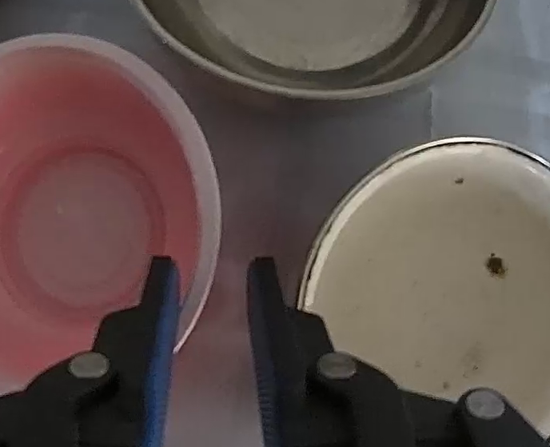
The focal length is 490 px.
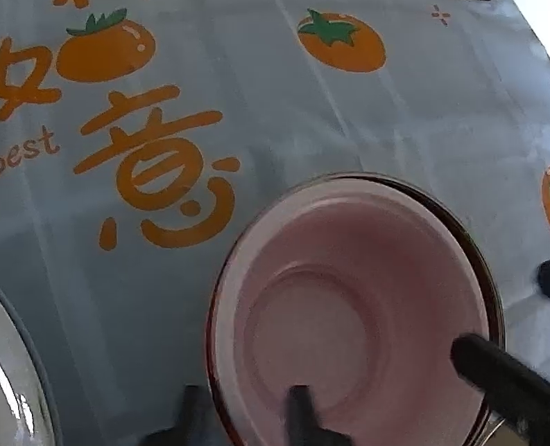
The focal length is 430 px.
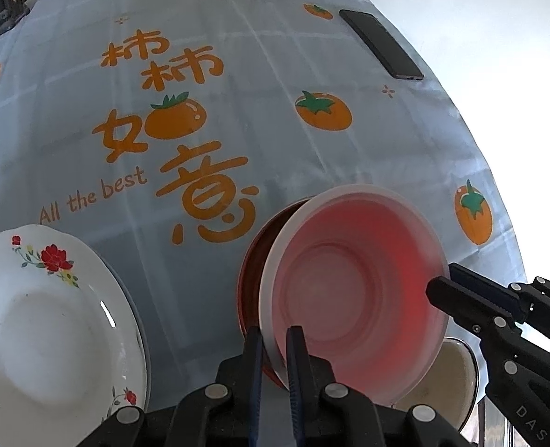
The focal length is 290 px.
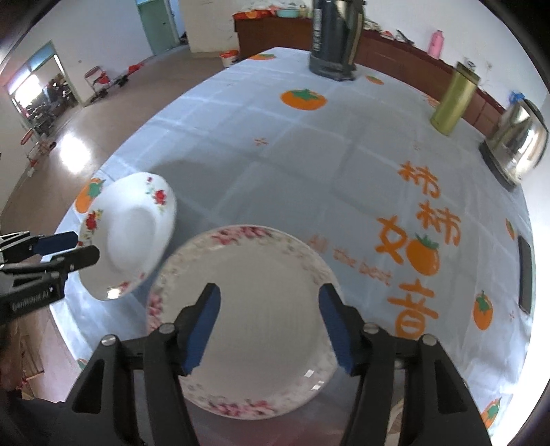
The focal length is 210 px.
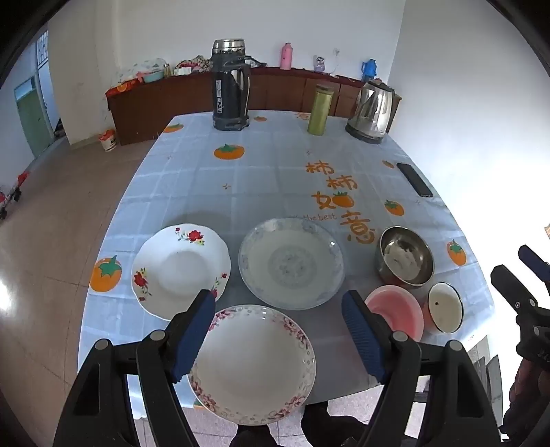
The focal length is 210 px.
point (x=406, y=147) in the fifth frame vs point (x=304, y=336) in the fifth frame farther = point (x=406, y=147) in the fifth frame
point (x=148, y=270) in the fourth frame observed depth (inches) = 7.5
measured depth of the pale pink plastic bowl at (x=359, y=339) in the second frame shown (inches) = 7.5
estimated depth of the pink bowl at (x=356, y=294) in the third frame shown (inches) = 7.2
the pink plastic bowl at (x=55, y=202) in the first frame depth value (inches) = 7.2
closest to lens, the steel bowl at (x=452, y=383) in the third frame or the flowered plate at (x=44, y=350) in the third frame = flowered plate
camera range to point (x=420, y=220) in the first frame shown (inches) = 7.0
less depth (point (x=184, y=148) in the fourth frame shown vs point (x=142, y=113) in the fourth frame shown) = point (x=184, y=148) in the fourth frame shown
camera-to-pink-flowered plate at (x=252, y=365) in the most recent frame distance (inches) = 10.4
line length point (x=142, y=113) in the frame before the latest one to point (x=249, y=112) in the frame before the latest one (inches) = 98.6
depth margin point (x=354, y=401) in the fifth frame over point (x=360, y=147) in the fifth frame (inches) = 5.0
